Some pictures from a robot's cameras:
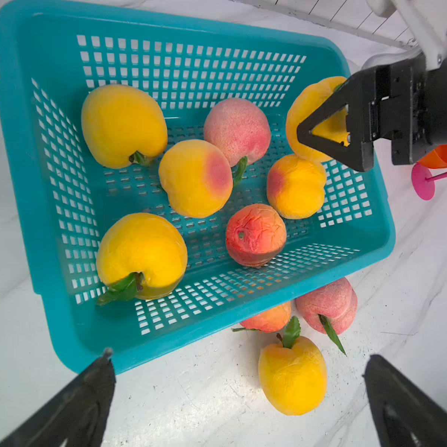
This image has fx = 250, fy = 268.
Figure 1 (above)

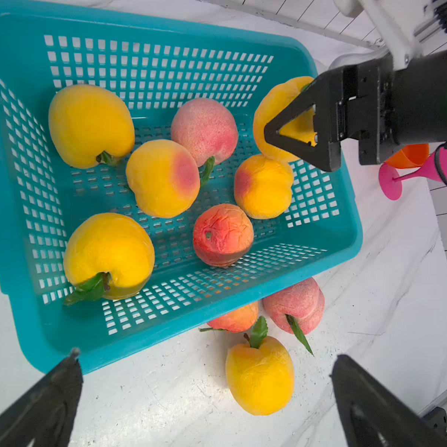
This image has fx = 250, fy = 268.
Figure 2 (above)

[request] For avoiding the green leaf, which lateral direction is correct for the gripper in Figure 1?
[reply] Left.
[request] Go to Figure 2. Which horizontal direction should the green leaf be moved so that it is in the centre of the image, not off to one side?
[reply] Left.
